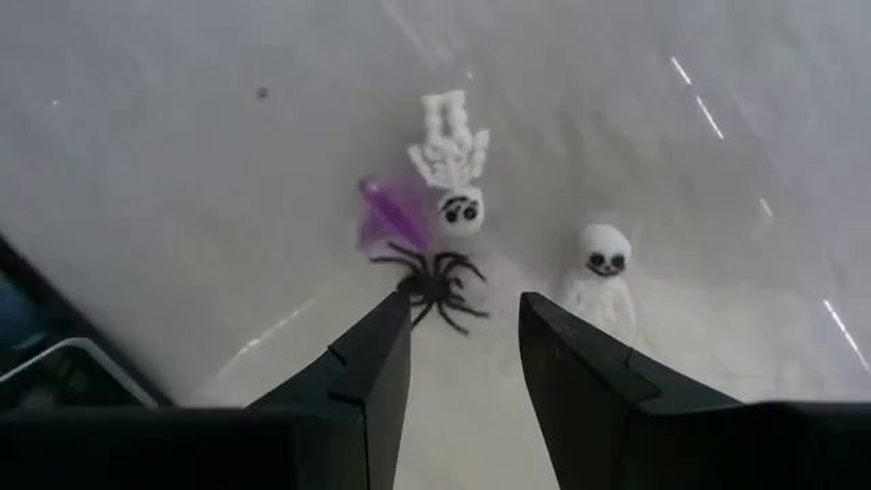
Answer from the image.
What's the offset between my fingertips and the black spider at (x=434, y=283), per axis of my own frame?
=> left: 1.0 cm, up: 0.0 cm and forward: 2.0 cm
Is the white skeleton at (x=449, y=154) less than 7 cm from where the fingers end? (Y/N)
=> Y
